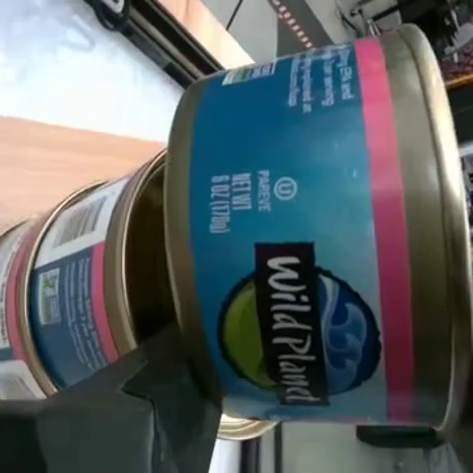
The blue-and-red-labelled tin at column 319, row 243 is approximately 47 mm in width.
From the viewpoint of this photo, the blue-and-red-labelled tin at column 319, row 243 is 65 mm away.
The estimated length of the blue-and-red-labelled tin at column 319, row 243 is 70 mm.
